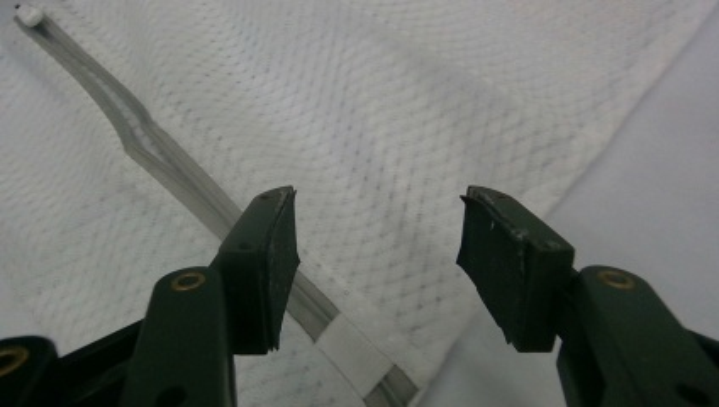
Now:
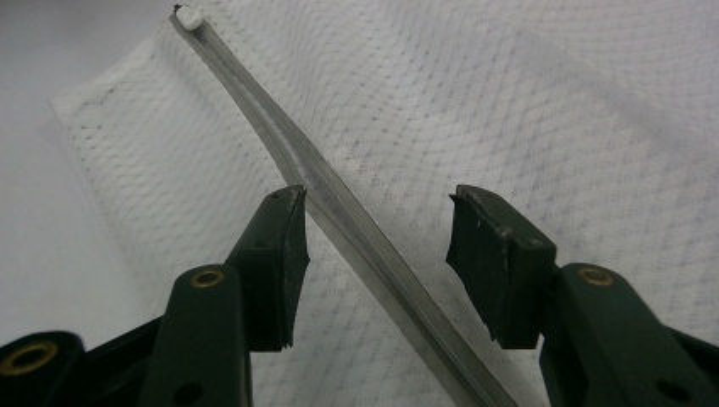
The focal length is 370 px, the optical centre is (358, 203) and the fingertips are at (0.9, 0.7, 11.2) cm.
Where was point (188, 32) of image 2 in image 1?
[31, 29]
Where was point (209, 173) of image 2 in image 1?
[63, 154]
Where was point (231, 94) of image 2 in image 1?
[79, 81]
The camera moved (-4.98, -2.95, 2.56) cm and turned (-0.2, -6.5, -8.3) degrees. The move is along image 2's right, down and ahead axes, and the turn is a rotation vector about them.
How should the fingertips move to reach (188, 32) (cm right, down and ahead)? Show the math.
In image 1: (31, 29)
Lens distortion: small
Without the rotation = (31, 29) rotated by (0.2, 6.5, 8.3) degrees = (124, 3)
Disparity in x = 124 - 188 = -64 px
Pixels from centre = 124 - 358 = -234 px
Depth = (focal length * move right - pixels from centre * move ahead) / disparity = (370 * (-4.98) - (-234) * 2.56) / (-64) = (-1842.6 - (-599.04)) / (-64) = -1243.56 / (-64) = 19.4 cm
Right of the camera = (x - centre x) * depth / focal length = (188 - 358) * 19.4 / 370 = -8.9 cm
Down from the camera = (y - centre y) * depth / focal length = (32 - 203) * 19.4 / 370 = -9.0 cm
Offset = (right, down, depth) - fingertips = (-8.9, -9.0, 19.4) - (0.9, 0.7, 11.2) = (-9.8, -9.7, 8.2) cm
Between the fingers? no
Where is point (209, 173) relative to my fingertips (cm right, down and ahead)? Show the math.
In image 1: (63, 154)
Lens distortion: small
Without the rotation = (63, 154) rotated by (0.2, 6.5, 8.3) degrees = (135, 120)
Disparity in x = 135 - 209 = -74 px
Pixels from centre = 135 - 358 = -223 px
Depth = (focal length * move right - pixels from centre * move ahead) / disparity = (370 * (-4.98) - (-223) * 2.56) / (-74) = (-1842.6 - (-570.88)) / (-74) = -1271.72 / (-74) = 17.2 cm
Right of the camera = (x - centre x) * depth / focal length = (209 - 358) * 17.2 / 370 = -6.9 cm
Down from the camera = (y - centre y) * depth / focal length = (173 - 203) * 17.2 / 370 = -1.4 cm
Offset = (right, down, depth) - fingertips = (-6.9, -1.4, 17.2) - (0.9, 0.7, 11.2) = (-7.8, -2.1, 6.0) cm
Between the fingers? no
